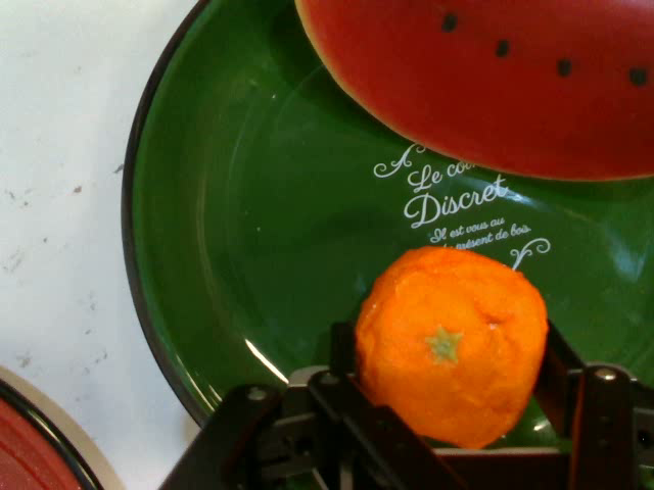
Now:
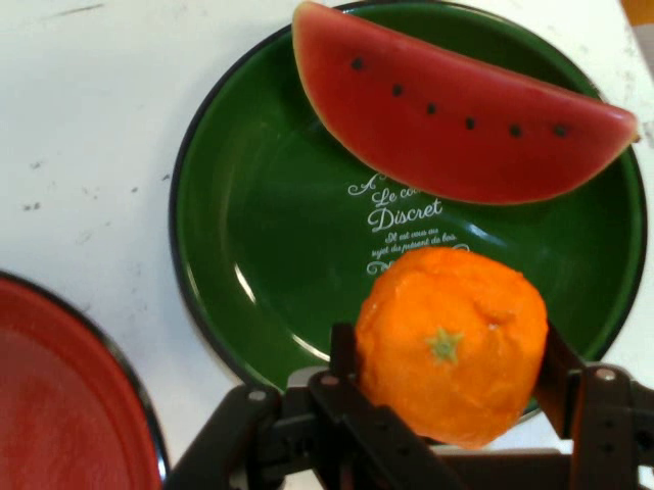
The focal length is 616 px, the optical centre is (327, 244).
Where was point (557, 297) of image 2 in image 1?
out of view
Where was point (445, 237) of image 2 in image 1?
[514, 230]
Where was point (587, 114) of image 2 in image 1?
out of view
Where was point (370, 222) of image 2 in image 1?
[407, 214]
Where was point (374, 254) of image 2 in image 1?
hidden
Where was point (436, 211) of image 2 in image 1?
[500, 194]
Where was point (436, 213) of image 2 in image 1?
[500, 197]
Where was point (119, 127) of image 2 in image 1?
[48, 100]
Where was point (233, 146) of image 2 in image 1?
[207, 119]
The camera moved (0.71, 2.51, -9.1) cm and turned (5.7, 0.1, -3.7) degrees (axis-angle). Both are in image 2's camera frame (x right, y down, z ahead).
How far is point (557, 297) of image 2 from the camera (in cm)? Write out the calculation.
Same point in image 1: out of view, so can't triangulate
Depth ≈ 30.0 cm
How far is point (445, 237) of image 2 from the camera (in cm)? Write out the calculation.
Same point in image 1: (514, 230)
Lens distortion: small
Without the rotation = (514, 230) rotated by (-5.7, -0.1, 3.7) degrees = (512, 303)
Shift in x = 512 - 445 = 67 px
Pixels from centre = 512 - 327 = 185 px
Depth = (focal length · move right - pixels from centre · move ahead) / shift = (616 · 0.71 - 185 · (-9.1)) / 67 = (437.36 - (-1683.5)) / 67 = 2120.86 / 67 = 31.7 cm
